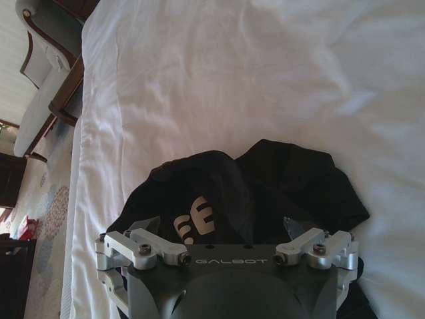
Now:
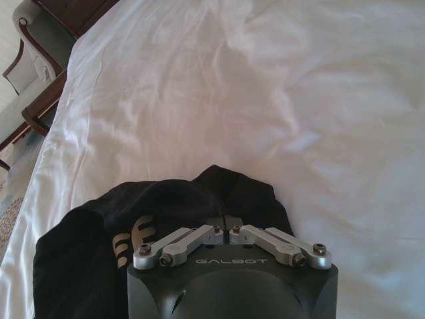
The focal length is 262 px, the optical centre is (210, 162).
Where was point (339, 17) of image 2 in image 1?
out of view
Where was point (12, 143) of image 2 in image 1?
[44, 136]
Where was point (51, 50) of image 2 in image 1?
[58, 38]
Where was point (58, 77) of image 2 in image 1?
[74, 65]
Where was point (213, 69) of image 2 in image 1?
[240, 35]
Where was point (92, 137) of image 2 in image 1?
[126, 123]
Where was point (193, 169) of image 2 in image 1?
[241, 146]
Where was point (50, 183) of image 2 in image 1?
[95, 174]
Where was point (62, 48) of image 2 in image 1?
[68, 33]
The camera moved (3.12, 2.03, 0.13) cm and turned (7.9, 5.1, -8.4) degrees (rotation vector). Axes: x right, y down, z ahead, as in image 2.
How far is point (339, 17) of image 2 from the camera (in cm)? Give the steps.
Match in image 1: out of view, so can't triangulate
Depth by eye ≈ 34.3 cm
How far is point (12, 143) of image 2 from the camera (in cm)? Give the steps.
Match in image 1: (44, 136)
Lens distortion: small
With the camera's turn undone = (44, 136) rotated by (-7.9, -5.1, 8.4) degrees = (15, 145)
Shift in x = 15 − 12 = 3 px, too small to triangulate
Depth by eye ≈ 389.4 cm
